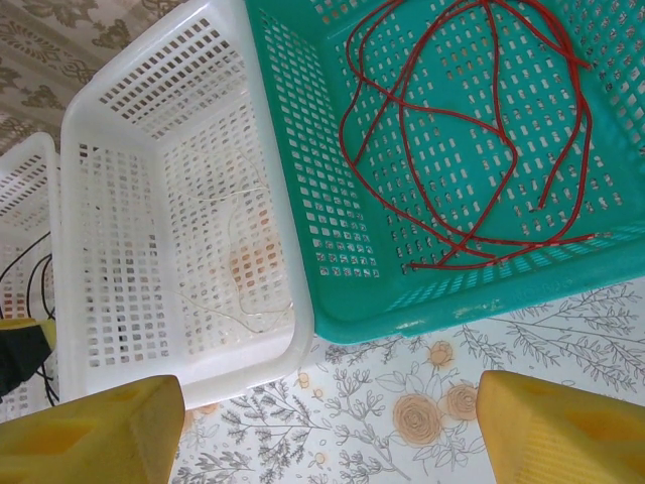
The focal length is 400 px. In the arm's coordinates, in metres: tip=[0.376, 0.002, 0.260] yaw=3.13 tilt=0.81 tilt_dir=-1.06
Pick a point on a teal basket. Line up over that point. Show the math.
Teal basket: pixel (292, 151)
Spot straight below the gripper: (473, 351)
Offset right in the picture ≈ -0.104 m
Offset up in the picture ≈ 0.152 m
Picture right, in the arm's axes = (cos(yaw), sin(yaw)) = (cos(3.13), sin(3.13)) = (-1.000, 0.012)
Picture up, in the arm's axes = (-sin(yaw), cos(yaw)) = (-0.012, -1.000)
Move = offset right * picture right + offset up * picture up = -0.104 * (-1.000, 0.012) + 0.152 * (-0.012, -1.000) = (0.102, -0.153) m
Target = tip + move = (0.376, 0.002) + (0.102, -0.153) = (0.478, -0.151) m
Distance to move = sqrt(0.102^2 + (-0.153)^2) = 0.184 m
Lined up already (within 0.02 m)? 0.184 >= 0.02, so no
